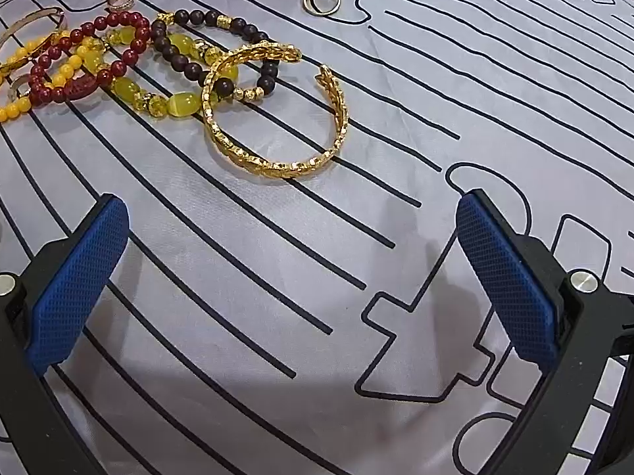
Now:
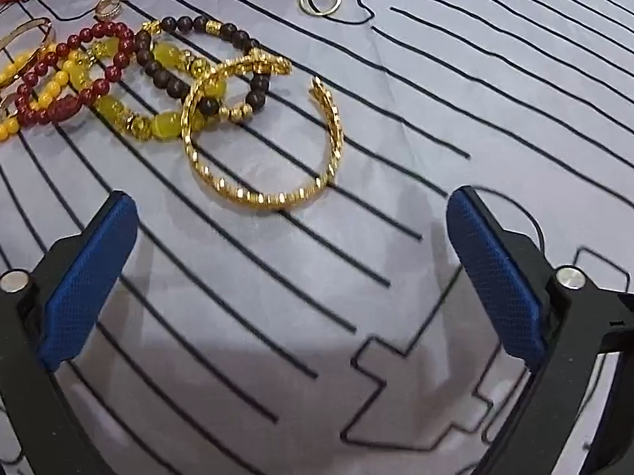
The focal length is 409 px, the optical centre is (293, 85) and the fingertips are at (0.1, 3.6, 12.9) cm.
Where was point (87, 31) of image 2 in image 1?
[101, 19]
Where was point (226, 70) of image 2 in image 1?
[241, 55]
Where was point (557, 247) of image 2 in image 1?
[544, 216]
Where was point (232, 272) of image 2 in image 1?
[246, 234]
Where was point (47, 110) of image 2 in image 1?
[64, 88]
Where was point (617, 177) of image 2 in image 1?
[596, 159]
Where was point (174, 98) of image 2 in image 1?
[191, 80]
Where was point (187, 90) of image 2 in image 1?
[205, 72]
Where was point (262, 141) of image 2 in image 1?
[272, 120]
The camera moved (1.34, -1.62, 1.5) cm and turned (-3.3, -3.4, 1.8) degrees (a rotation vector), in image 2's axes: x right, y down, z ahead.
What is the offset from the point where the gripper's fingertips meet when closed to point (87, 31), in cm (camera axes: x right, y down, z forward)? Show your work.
In image 1: (101, 19)
Lens distortion: too large to triangulate
Depth by eye ~ 18.9 cm
Right of the camera ~ -10.5 cm
Down from the camera ~ -2.8 cm
Offset = (right, down, depth) - fingertips = (-10.5, -2.8, 18.9) - (0.1, 3.6, 12.9) = (-10.6, -6.4, 6.0) cm
Is that point where the fingertips would close? no
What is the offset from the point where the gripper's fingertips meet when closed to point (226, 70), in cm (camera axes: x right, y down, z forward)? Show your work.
In image 1: (241, 55)
Lens distortion: small
With the camera's turn undone = (241, 55) rotated by (3.3, 3.4, -1.8) degrees = (264, 33)
Disparity in x = 264 - 226 = 38 px
Pixels from centre = 264 - 293 = -29 px
Depth = (focal length * move right - pixels from centre * move ahead) / disparity = (409 * 1.34 - (-29) * 1.5) / 38 = (548.06 - (-43.5)) / 38 = 591.56 / 38 = 15.6 cm
Right of the camera = (x - centre x) * depth / focal length = (226 - 293) * 15.6 / 409 = -2.6 cm
Down from the camera = (y - centre y) * depth / focal length = (70 - 85) * 15.6 / 409 = -0.6 cm
Offset = (right, down, depth) - fingertips = (-2.6, -0.6, 15.6) - (0.1, 3.6, 12.9) = (-2.7, -4.2, 2.7) cm
Is that point where the fingertips would close? no
